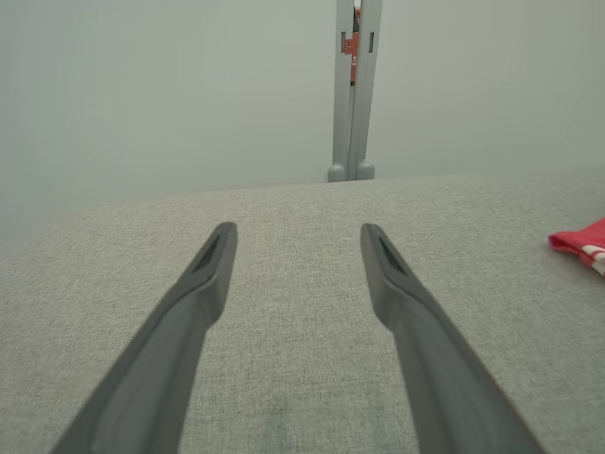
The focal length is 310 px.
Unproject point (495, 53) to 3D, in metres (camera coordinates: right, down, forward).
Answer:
(0.382, -0.342, 0.602)

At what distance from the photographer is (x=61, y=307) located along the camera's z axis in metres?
0.214

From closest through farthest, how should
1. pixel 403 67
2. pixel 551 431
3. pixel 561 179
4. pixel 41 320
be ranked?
pixel 551 431, pixel 41 320, pixel 561 179, pixel 403 67

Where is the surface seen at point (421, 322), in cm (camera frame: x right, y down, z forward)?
(2.7, 2.2, 7.2)

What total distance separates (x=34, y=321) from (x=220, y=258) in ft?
0.695

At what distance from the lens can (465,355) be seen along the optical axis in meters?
0.064

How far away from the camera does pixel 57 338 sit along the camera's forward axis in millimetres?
192

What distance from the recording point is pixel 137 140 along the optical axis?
609 mm

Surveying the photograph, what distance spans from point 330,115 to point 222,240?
0.595 meters

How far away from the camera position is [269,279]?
226 mm

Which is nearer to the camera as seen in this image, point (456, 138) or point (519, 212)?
point (519, 212)

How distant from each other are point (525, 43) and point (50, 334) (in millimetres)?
848

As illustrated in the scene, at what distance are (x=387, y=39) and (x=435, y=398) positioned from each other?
25.49 inches

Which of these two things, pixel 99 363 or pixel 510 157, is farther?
pixel 510 157

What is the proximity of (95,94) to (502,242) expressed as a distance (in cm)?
67.9

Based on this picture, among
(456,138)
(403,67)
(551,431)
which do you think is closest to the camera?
(551,431)

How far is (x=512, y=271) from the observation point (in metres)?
0.226

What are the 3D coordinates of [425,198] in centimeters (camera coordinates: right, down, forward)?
(12.8, -2.9, 32.4)

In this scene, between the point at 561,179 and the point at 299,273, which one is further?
the point at 561,179

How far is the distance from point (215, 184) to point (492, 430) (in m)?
0.685

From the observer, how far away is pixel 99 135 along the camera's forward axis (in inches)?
23.27

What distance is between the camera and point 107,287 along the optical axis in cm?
22.7

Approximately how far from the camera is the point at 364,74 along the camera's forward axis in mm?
598
